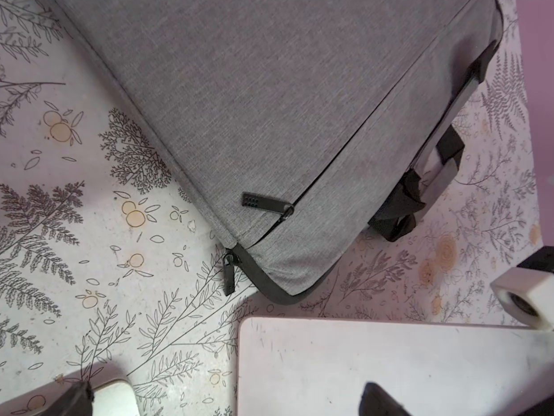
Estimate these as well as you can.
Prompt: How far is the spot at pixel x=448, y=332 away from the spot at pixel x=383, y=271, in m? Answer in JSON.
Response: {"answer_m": 0.102}

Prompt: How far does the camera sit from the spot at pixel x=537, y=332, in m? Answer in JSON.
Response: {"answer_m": 0.203}

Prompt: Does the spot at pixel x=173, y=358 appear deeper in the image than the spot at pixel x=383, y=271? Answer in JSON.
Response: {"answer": false}

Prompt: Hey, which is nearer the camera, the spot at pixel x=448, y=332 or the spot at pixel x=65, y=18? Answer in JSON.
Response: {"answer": "spot at pixel x=65, y=18"}

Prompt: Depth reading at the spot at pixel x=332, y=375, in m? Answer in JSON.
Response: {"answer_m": 0.198}

